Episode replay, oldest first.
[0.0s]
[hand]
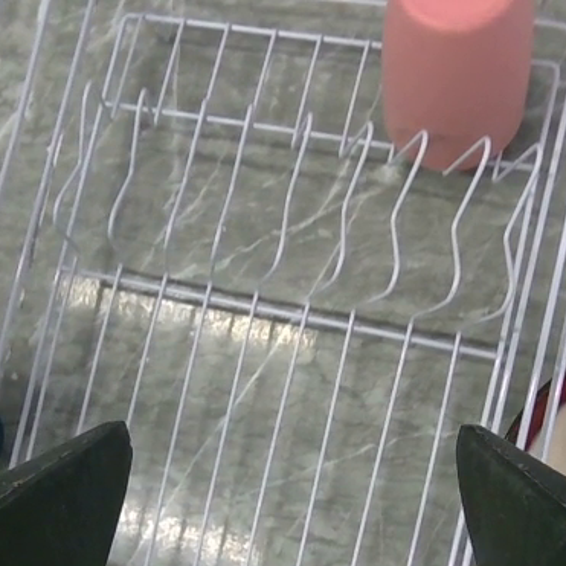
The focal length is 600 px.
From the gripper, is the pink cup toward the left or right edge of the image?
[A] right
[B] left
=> [A]
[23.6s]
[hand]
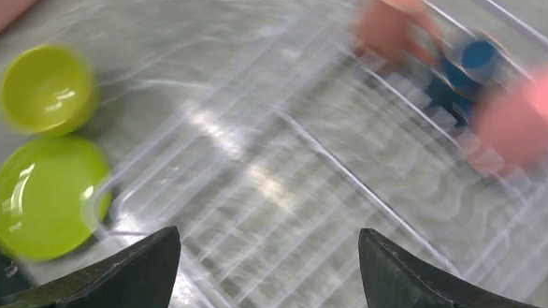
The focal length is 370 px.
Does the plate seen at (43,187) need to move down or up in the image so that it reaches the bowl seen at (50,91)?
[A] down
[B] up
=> [B]
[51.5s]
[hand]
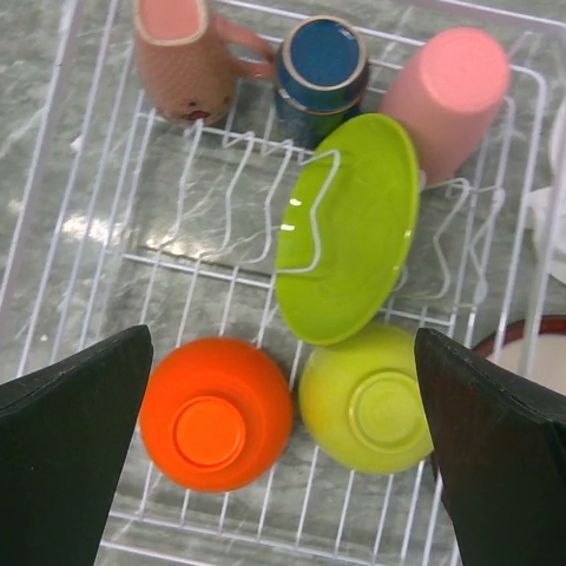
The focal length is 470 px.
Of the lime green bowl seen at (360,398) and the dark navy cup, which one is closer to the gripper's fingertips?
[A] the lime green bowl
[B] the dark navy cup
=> [A]
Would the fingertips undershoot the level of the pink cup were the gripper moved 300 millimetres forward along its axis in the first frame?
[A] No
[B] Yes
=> [A]
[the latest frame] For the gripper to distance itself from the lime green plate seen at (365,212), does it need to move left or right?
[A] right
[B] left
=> [B]
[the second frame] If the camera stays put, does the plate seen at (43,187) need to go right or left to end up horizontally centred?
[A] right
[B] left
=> [A]
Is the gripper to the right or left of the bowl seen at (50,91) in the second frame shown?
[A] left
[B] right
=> [B]
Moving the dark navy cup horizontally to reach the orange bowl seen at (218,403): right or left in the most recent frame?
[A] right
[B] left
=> [B]
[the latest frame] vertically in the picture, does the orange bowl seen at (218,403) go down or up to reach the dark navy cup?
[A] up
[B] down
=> [A]
